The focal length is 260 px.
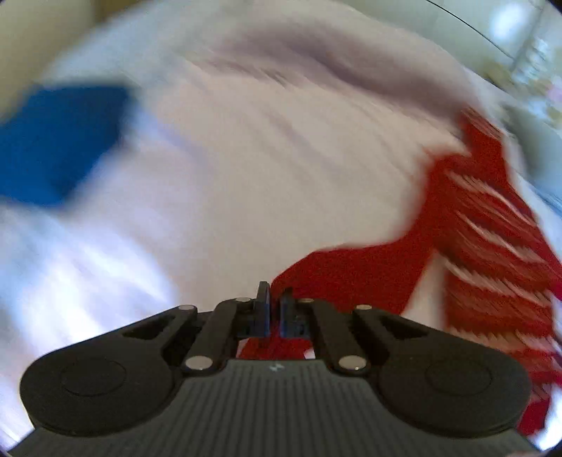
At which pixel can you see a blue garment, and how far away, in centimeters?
[60,144], 21.5 centimeters

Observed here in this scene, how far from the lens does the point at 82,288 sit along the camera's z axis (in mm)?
189

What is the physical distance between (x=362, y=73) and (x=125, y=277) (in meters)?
0.502

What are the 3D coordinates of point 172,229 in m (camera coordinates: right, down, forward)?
(-0.103, 0.006, 0.245)

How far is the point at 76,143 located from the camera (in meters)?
0.230

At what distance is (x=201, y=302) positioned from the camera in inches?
8.47

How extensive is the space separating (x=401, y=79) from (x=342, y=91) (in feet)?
0.470

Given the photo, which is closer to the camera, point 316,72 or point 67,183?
point 67,183

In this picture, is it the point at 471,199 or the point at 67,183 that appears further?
the point at 471,199

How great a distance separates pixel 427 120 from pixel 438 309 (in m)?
0.389

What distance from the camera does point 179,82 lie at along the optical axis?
355 mm

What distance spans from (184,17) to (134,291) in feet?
2.023

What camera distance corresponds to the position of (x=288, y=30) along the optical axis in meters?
0.381

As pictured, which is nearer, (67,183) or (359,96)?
(67,183)

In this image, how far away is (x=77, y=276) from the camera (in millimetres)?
193

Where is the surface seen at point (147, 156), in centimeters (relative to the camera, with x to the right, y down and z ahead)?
(-15.8, -8.4, 28.5)

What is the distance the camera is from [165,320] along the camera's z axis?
8.3cm

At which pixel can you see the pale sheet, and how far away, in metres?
(246, 158), 0.310 metres

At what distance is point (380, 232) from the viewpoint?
0.290 meters
